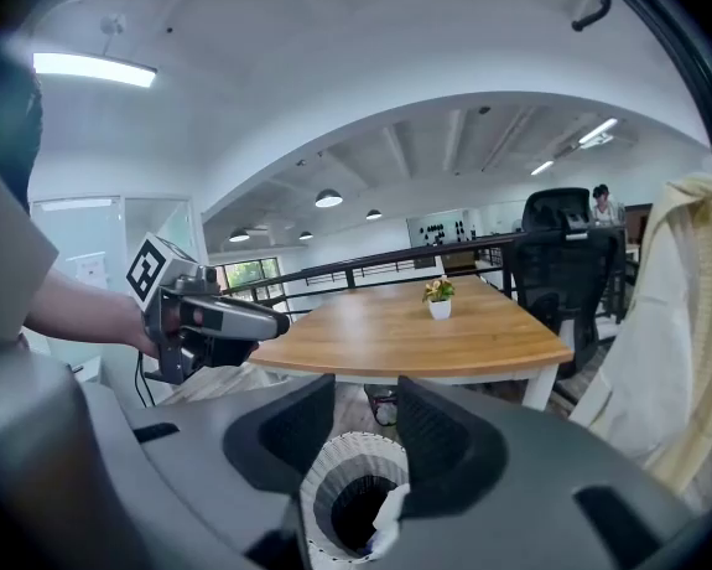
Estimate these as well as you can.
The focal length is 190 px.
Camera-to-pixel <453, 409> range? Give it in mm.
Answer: Estimated at 60 millimetres.
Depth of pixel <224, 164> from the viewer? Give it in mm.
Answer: About 1885 millimetres.
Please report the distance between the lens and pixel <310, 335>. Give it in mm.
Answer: It's roughly 719 millimetres from the lens.
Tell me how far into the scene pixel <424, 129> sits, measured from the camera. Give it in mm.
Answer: It's roughly 3279 millimetres from the lens.
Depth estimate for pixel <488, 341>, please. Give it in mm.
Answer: I'd estimate 414 millimetres.
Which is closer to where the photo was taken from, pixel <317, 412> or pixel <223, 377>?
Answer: Looks like pixel <317, 412>.
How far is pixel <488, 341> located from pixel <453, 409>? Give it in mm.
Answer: Estimated: 481 millimetres.
